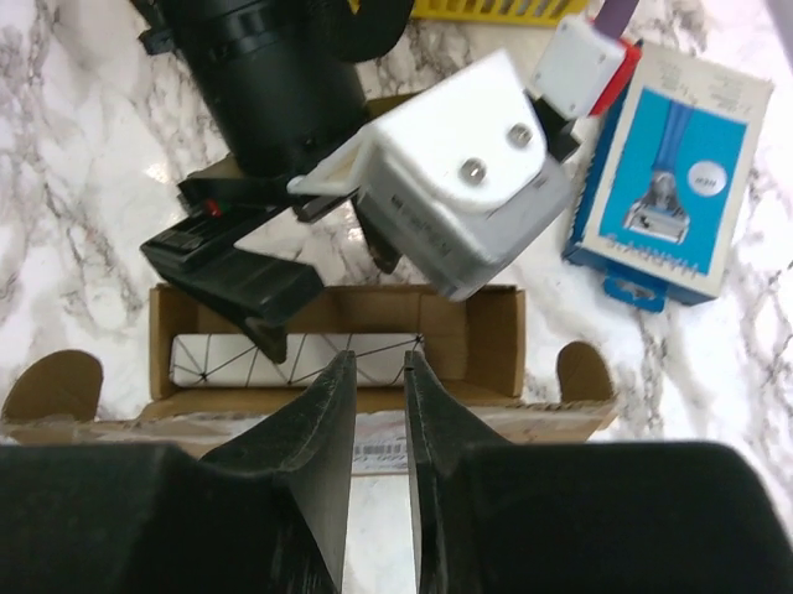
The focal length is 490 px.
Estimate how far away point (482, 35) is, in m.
0.416
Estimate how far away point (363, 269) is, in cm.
38.3
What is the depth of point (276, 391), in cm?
31.0
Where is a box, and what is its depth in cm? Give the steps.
Location: (657, 215)
Opposite edges: (592, 159), (740, 204)
Size in pixels = √((740 - 592)² + (204 - 159)²) = 155 px
Real size ≈ 12.1 cm
Depth = focal length × real size / size in pixels = 490 × 12.1 / 155 = 38.3 cm
